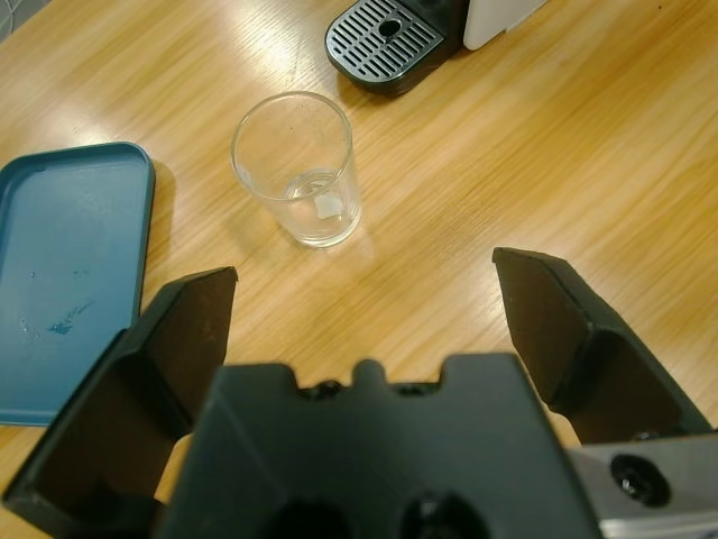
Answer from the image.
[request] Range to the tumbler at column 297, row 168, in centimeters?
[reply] 26.5 centimeters.
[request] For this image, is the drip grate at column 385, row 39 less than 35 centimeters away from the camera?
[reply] Yes.
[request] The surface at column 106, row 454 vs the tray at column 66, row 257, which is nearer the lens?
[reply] The surface at column 106, row 454.
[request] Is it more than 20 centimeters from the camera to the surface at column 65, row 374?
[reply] Yes.
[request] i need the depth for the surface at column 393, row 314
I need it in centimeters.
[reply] 25.0 centimeters.
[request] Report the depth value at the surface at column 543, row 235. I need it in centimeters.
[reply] 25.0 centimeters.
